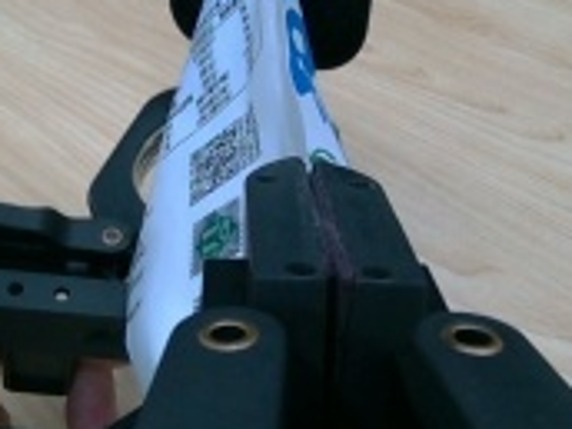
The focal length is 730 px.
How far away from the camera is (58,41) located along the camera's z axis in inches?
16.77

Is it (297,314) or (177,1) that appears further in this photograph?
(177,1)

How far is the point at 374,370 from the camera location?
0.081 meters

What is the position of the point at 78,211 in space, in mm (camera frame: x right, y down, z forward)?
(-98, -2, 337)

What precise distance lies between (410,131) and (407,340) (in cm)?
30.8

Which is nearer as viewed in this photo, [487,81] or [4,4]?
[487,81]

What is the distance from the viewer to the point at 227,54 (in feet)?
0.526

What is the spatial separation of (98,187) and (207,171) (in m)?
0.093

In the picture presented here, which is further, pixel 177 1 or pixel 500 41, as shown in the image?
pixel 500 41

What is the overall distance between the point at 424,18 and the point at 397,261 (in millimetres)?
385

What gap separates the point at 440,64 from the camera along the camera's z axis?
0.410 metres

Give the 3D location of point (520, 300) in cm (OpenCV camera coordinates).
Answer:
(9.6, 3.6, 30.5)

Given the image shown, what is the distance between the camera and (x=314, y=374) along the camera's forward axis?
0.082m

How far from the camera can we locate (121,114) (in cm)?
38.2

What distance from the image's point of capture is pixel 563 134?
1.222ft

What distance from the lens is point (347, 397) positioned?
8.2 centimetres

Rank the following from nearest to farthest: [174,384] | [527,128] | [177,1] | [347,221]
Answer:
[174,384] → [347,221] → [177,1] → [527,128]

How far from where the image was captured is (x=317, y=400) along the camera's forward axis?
0.083 metres

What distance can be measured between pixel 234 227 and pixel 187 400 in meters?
0.073

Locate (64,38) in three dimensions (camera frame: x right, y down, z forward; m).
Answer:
(-0.134, -0.107, 0.429)

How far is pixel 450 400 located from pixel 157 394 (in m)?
0.026

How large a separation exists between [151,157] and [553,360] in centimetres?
17.2

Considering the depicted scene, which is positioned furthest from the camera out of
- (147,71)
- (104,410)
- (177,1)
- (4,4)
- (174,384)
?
(4,4)
